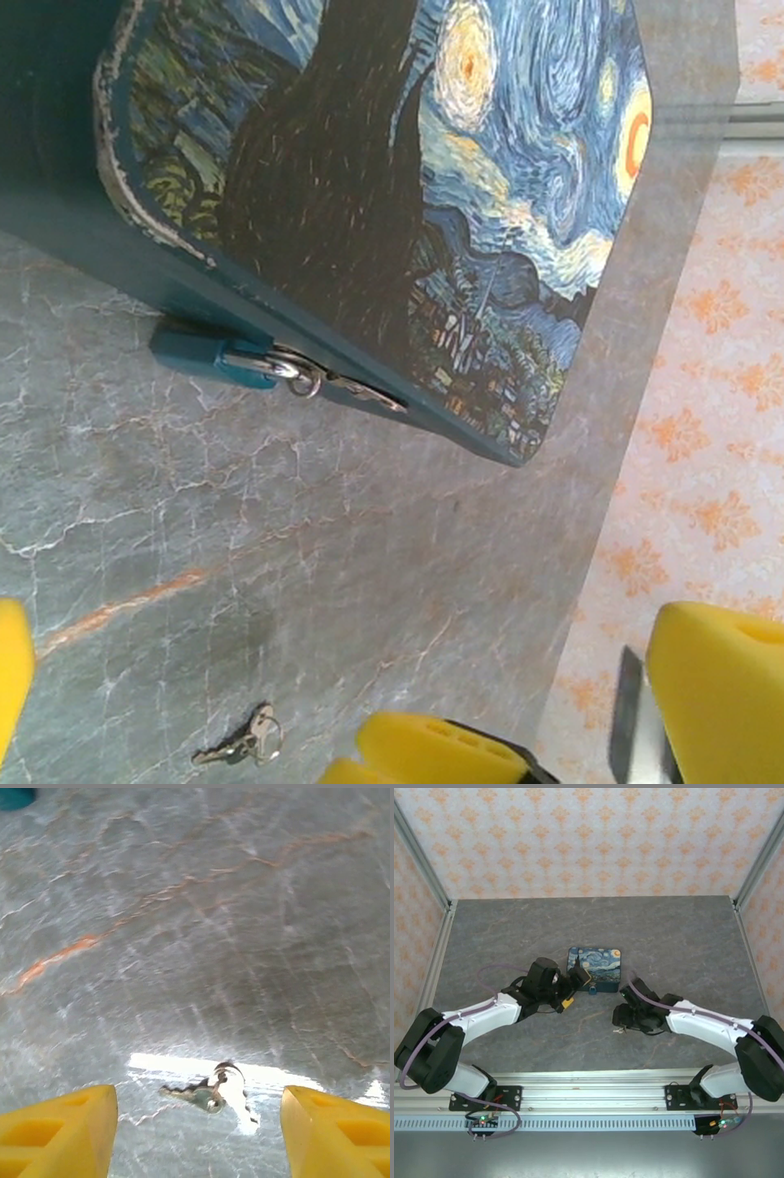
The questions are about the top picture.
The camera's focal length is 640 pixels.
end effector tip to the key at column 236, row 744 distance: 18.2 centimetres
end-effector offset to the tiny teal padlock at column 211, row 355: 3.1 centimetres to the left, 1.2 centimetres up, 7.6 centimetres forward
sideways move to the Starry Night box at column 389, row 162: 0.8 centimetres to the right
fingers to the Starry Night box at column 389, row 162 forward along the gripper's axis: 4.7 centimetres
